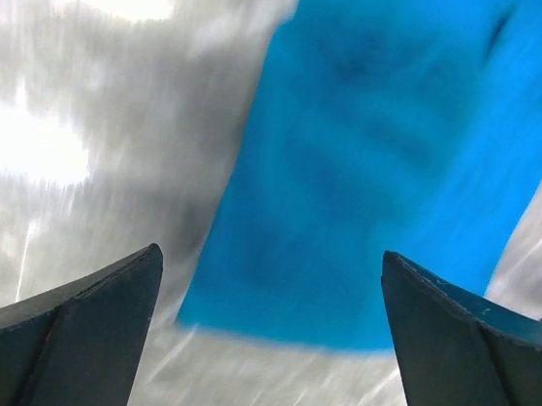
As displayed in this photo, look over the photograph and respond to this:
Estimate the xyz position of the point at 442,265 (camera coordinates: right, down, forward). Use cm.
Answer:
(11.9, 4.4, 25.8)

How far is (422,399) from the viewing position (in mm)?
102

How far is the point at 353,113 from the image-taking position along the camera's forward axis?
0.20 meters

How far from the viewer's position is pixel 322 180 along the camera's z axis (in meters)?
0.21

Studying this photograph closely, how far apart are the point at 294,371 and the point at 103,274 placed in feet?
0.60

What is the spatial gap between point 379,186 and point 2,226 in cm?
19.0

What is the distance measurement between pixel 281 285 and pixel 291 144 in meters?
0.08

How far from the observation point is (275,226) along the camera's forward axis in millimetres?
211

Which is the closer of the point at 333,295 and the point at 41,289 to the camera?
the point at 41,289

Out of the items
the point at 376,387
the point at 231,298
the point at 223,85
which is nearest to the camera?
the point at 223,85

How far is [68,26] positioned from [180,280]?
0.13 m

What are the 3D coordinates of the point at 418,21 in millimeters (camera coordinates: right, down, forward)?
(74, -91, 189)

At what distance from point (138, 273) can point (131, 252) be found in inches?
2.82

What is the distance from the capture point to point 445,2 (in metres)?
0.19

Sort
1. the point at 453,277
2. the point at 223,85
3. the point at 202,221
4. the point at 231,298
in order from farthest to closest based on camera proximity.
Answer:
the point at 453,277, the point at 231,298, the point at 202,221, the point at 223,85

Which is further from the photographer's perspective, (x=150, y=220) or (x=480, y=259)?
(x=480, y=259)

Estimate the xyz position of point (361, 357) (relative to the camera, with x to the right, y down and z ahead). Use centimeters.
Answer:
(6.6, 11.2, 27.1)

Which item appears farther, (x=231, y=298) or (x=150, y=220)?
(x=231, y=298)

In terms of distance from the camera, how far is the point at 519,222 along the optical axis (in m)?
0.27

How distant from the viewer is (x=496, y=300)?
29.2cm

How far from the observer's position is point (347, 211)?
22.0cm

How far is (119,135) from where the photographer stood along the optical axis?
0.570 feet

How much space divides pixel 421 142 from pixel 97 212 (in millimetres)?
177
